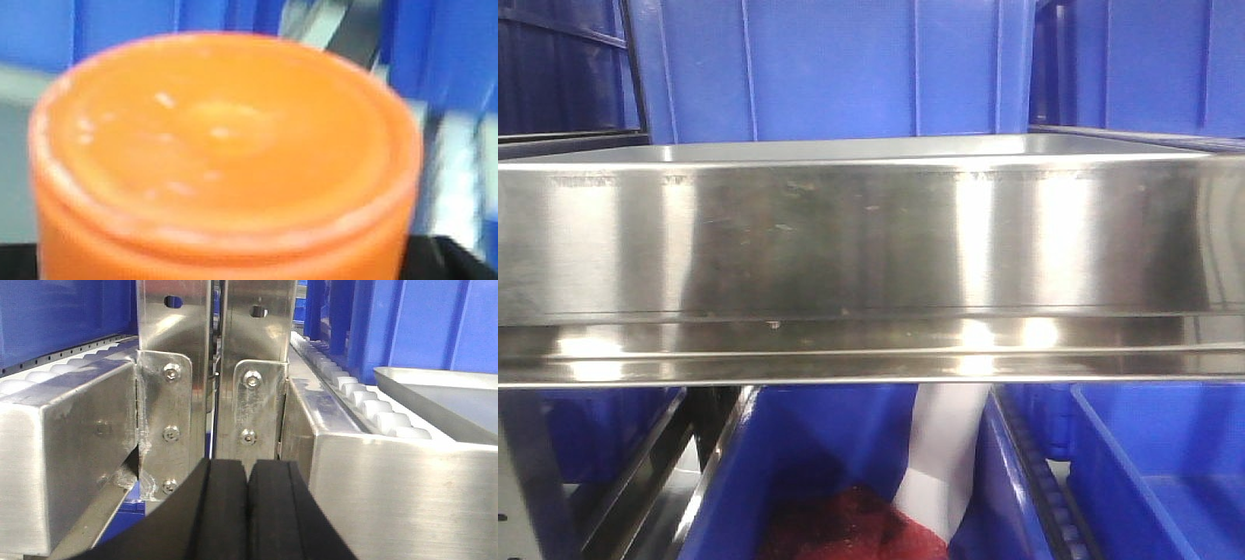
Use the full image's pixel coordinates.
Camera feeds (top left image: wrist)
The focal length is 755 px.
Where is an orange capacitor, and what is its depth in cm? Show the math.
Position in the image: (222, 141)
Opposite edges: (38, 254), (403, 254)
Size in the image = 403 − 38 = 365 px
Physical size ≈ 4.0 cm
Depth = focal length × physical size / size in the image = 755 × 4.0 / 365 = 8.3 cm
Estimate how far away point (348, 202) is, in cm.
7.5
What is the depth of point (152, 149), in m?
0.082
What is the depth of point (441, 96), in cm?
54.9
